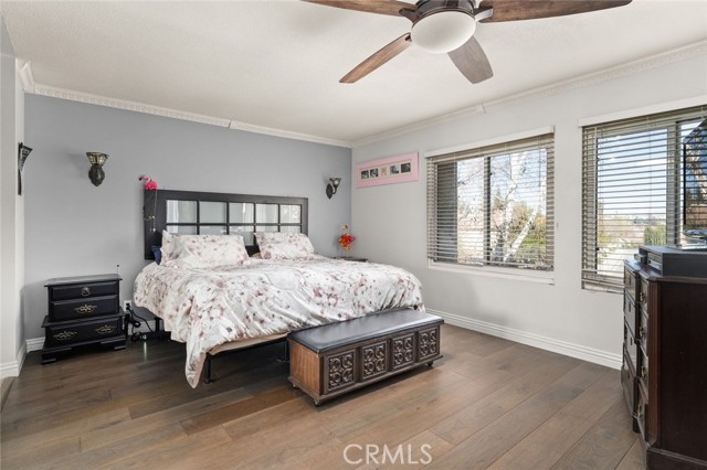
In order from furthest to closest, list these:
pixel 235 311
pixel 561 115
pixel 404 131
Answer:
pixel 404 131, pixel 561 115, pixel 235 311

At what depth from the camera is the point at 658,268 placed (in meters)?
1.81

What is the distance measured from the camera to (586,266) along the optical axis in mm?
3230

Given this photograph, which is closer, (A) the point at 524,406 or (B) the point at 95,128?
(A) the point at 524,406

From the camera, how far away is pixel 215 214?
443cm

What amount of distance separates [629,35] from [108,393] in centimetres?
438

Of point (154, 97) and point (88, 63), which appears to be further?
point (154, 97)

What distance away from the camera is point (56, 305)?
3.20 meters

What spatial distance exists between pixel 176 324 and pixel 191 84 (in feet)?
7.15

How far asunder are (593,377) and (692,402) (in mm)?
1249

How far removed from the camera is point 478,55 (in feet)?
7.40

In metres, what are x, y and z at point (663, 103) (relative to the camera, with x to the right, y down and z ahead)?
(2.38, -1.01, 2.79)

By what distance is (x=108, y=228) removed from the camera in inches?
149

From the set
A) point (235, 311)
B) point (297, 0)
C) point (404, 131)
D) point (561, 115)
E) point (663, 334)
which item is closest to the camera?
point (663, 334)

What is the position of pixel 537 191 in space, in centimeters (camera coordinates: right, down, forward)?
(183, -43, 362)

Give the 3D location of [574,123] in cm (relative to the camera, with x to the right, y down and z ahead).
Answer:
(199, -101, 327)

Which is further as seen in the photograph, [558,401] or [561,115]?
[561,115]

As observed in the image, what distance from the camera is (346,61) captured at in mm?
2891

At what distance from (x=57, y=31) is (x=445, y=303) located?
4.30 meters

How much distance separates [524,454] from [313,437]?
1.13 meters

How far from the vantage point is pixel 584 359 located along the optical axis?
3197 mm

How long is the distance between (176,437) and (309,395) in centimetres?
82

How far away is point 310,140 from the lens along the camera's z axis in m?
5.30
